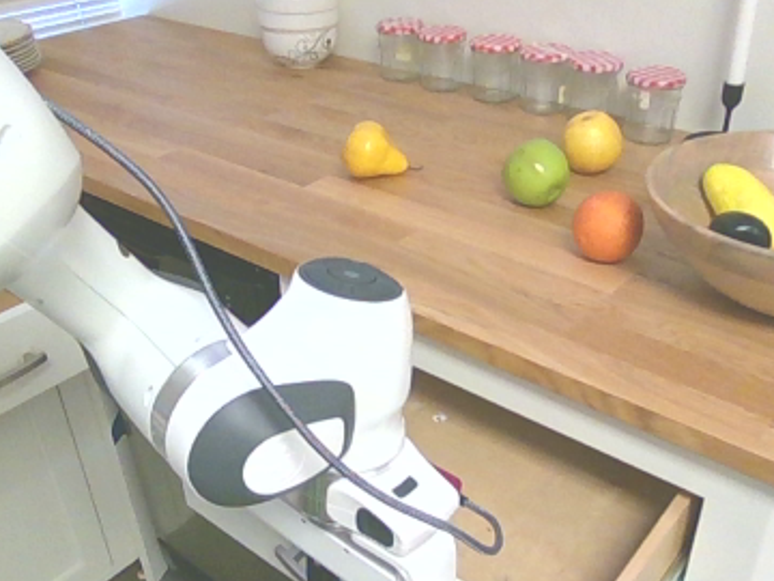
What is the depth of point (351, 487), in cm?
56.1
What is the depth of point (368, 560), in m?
0.60
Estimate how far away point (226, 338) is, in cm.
50.3
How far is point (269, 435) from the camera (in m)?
0.47
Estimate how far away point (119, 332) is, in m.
0.52
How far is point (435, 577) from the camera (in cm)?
57.5
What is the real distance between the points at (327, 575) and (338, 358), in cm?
24.3
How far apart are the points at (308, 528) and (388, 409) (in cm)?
15.4
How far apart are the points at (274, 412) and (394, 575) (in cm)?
18.9
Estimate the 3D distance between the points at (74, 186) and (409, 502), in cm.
31.4
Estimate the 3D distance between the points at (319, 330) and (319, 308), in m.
0.01
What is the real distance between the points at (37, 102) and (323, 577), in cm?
45.7
